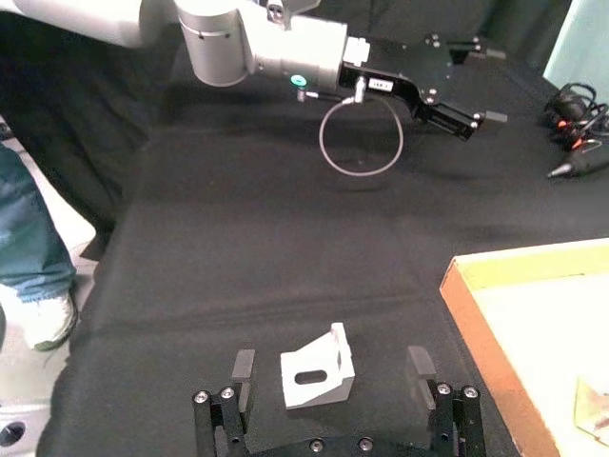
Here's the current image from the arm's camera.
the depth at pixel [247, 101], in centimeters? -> ~50.7 centimeters
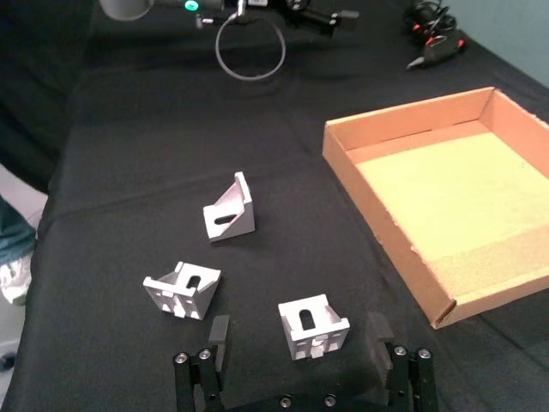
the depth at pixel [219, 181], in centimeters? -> ~33.3 centimeters
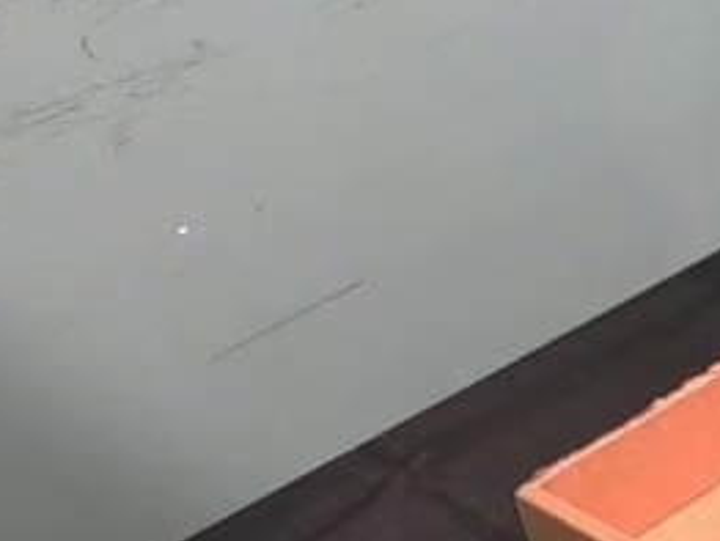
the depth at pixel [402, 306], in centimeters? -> ~79.2 centimeters
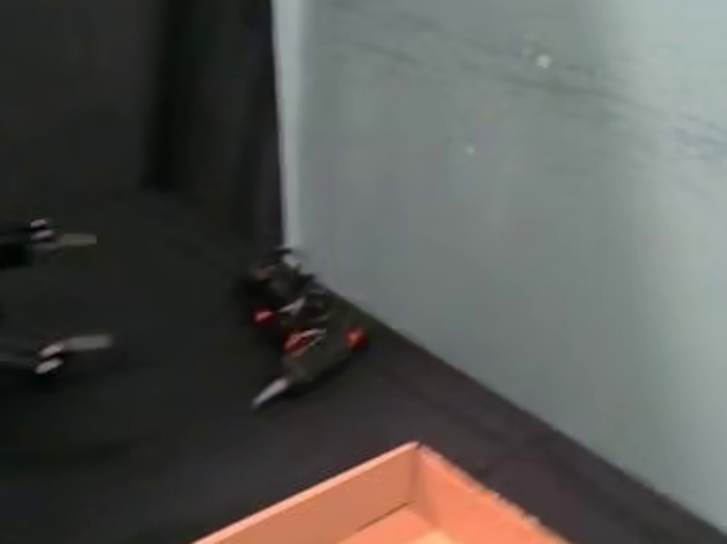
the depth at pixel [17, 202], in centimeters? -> ~90.0 centimeters
